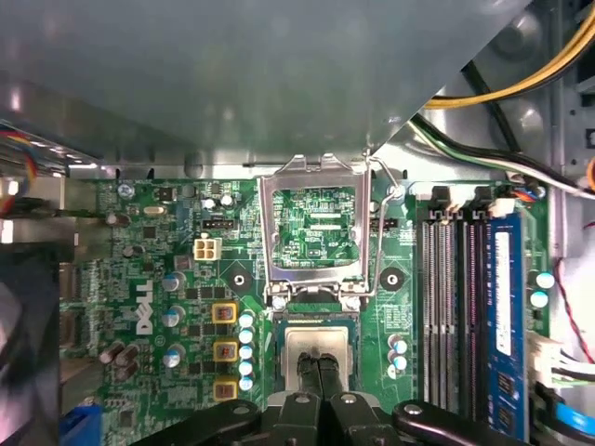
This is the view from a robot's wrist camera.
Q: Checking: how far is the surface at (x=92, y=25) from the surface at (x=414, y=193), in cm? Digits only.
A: 15.4
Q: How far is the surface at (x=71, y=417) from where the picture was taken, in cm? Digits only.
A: 16.8
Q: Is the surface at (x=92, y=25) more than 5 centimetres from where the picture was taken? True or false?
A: true
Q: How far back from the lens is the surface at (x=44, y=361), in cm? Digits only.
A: 12.7
